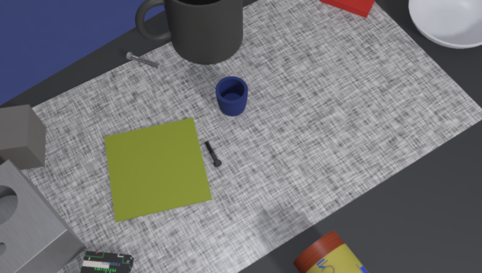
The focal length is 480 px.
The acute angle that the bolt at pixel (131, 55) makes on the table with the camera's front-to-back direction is 66 deg.
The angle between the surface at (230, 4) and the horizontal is 90 deg.
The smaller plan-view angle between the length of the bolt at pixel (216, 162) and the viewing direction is 25 deg.
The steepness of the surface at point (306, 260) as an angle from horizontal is 46 deg.
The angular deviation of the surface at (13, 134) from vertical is 90 deg.
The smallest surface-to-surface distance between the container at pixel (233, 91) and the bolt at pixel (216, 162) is 4 centimetres.
